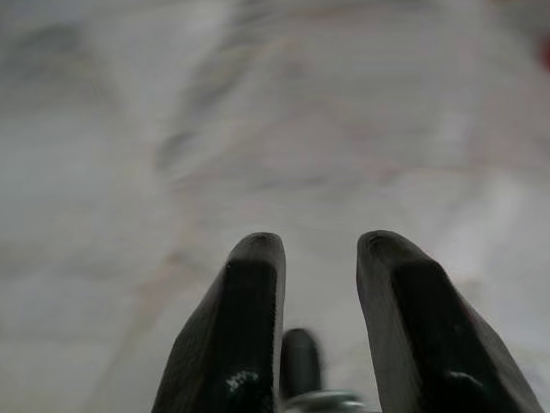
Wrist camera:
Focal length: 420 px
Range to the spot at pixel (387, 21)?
85.5 cm.

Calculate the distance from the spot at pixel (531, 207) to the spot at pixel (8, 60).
107.1 cm.

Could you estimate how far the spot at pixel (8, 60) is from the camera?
85.3 cm.

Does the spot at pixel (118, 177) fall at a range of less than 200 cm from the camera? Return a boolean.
True

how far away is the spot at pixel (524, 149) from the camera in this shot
80.1 cm.

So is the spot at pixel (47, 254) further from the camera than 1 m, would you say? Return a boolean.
False

